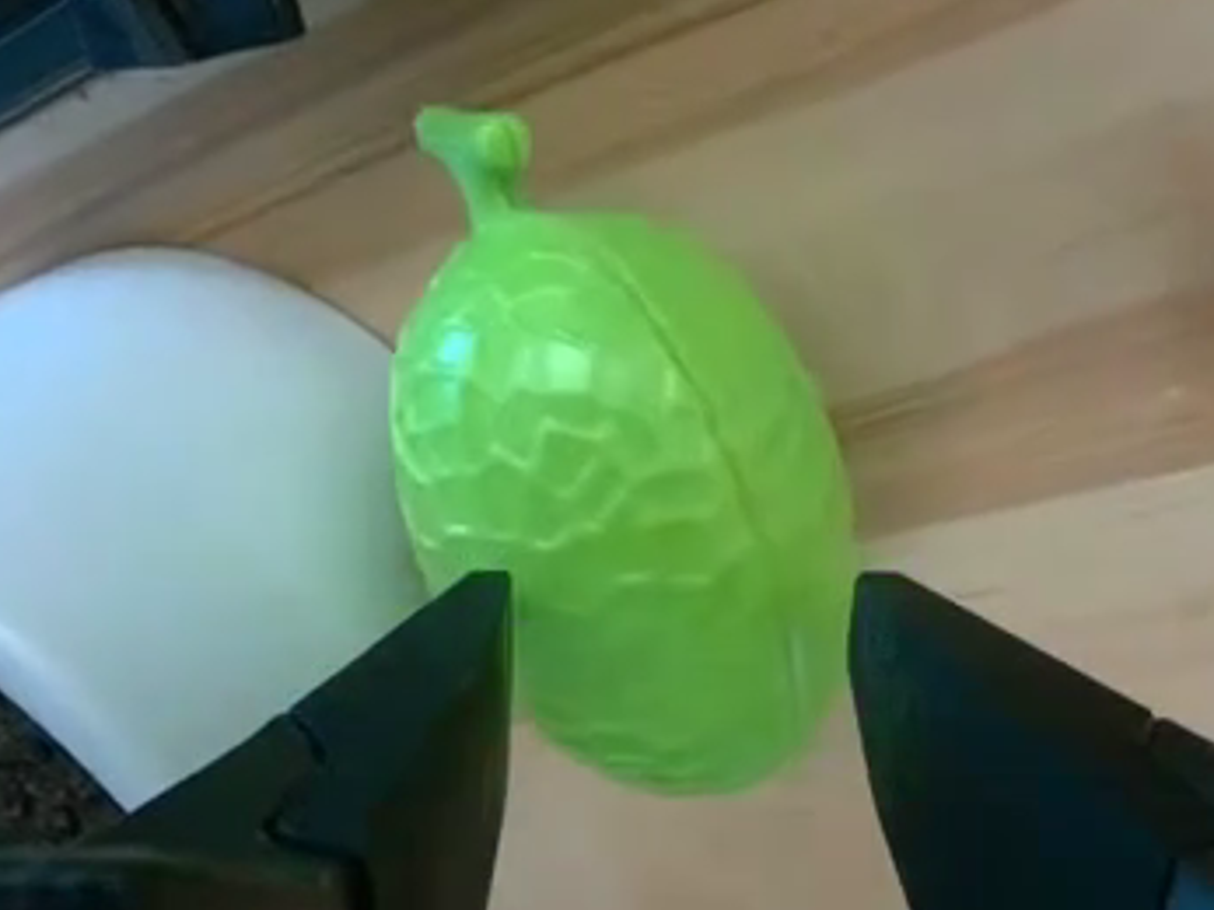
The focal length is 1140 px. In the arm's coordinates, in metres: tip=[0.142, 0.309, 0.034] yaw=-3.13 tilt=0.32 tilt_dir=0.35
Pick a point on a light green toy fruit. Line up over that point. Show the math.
Light green toy fruit: at (627, 460)
Spot straight below the gripper: (718, 598)
Error right in the picture ~ -0.010 m
Error up in the picture ~ 0.014 m
Picture right, in the arm's axes = (cos(yaw), sin(yaw)) = (cos(-3.13), sin(-3.13)) = (-1.000, -0.012)
Picture up, in the arm's axes = (-sin(yaw), cos(yaw)) = (0.012, -1.000)
Move = error right * picture right + error up * picture up = -0.010 * (-1.000, -0.012) + 0.014 * (0.012, -1.000) = (0.010, -0.014) m
Goal = tip + move = (0.142, 0.309) + (0.010, -0.014) = (0.152, 0.295) m
Length of the move = sqrt(0.010**2 + (-0.014)**2) = 0.017 m
Lined up before moving (within 0.02 m)? 0.017 < 0.02, so yes
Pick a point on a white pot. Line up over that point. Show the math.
White pot: at (1, 533)
Spot straight below the gripper: (718, 598)
Error right in the picture ~ -0.065 m
Error up in the picture ~ 0.010 m
Picture right, in the arm's axes = (cos(yaw), sin(yaw)) = (cos(-3.13), sin(-3.13)) = (-1.000, -0.012)
Picture up, in the arm's axes = (-sin(yaw), cos(yaw)) = (0.012, -1.000)
Move = error right * picture right + error up * picture up = -0.065 * (-1.000, -0.012) + 0.010 * (0.012, -1.000) = (0.065, -0.009) m
Goal = tip + move = (0.142, 0.309) + (0.065, -0.009) = (0.207, 0.300) m
Length of the move = sqrt(0.065**2 + (-0.009)**2) = 0.066 m
Lined up before moving (within 0.02 m)? 0.066 >= 0.02, so no
